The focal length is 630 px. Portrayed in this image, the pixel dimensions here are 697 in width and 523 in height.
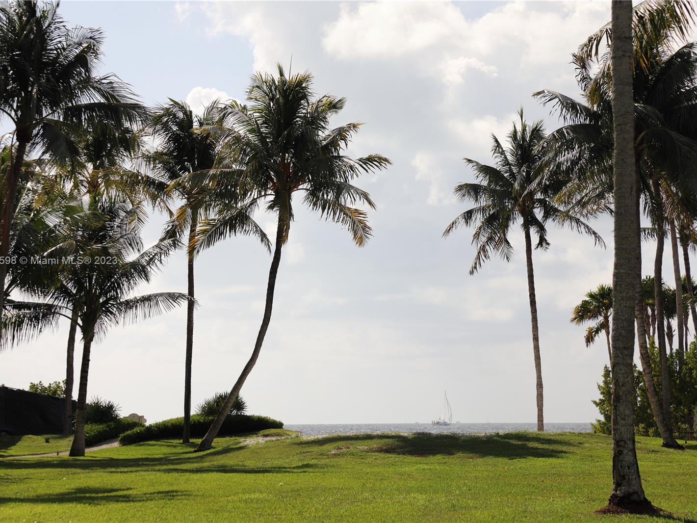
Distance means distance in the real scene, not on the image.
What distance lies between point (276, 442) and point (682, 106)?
18.9m

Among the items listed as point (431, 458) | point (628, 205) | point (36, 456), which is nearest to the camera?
point (628, 205)

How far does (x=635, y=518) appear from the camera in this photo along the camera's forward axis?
28.1 feet

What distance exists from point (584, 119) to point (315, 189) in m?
10.4

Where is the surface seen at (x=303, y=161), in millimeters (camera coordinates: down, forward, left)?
(-3747, 23700, 1675)

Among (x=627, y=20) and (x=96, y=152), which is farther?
(x=96, y=152)

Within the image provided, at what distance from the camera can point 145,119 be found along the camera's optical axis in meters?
20.3

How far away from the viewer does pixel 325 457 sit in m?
19.1

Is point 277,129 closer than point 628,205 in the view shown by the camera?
No

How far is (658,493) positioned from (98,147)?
83.6 ft

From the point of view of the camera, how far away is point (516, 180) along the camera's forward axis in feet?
91.8

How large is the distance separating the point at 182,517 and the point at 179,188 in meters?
19.4

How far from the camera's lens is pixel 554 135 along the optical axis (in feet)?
73.0

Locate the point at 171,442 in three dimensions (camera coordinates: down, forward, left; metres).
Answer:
(8.06, 28.22, 7.88)

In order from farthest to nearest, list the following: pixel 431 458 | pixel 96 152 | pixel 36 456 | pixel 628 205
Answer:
1. pixel 96 152
2. pixel 36 456
3. pixel 431 458
4. pixel 628 205

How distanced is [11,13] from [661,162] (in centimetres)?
2094

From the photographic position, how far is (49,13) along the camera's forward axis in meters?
18.5

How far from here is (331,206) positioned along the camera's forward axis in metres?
24.2

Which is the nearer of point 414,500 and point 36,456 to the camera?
point 414,500

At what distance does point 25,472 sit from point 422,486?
986 cm

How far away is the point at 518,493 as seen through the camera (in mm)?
11306

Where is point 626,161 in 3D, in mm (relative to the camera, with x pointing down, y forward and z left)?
(-1608, 10131, -4470)

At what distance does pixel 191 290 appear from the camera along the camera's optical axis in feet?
92.3
